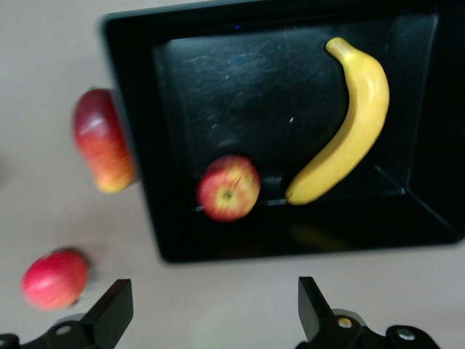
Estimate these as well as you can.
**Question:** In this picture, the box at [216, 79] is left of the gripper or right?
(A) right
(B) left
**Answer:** (B) left

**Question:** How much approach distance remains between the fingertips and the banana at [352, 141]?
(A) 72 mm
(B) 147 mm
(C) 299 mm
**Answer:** (B) 147 mm

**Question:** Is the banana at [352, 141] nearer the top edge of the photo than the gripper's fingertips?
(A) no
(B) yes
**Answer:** (B) yes

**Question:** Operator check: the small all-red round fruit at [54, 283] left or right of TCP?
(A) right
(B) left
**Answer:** (B) left

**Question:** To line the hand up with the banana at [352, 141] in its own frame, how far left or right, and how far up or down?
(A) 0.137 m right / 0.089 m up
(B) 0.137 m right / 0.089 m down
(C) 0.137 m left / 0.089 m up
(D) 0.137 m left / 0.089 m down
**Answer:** (A) 0.137 m right / 0.089 m up

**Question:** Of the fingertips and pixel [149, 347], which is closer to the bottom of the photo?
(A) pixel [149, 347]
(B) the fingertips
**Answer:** (A) pixel [149, 347]

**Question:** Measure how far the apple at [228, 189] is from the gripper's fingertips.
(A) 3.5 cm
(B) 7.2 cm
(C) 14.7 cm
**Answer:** (C) 14.7 cm

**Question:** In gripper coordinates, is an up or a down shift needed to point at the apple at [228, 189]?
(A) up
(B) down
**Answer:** (A) up

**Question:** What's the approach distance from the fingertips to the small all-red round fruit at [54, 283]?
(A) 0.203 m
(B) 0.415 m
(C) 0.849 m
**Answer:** (A) 0.203 m

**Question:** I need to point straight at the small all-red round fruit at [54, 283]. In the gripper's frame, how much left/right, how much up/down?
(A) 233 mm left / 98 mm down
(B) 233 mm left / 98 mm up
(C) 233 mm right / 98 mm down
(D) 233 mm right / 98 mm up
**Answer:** (A) 233 mm left / 98 mm down

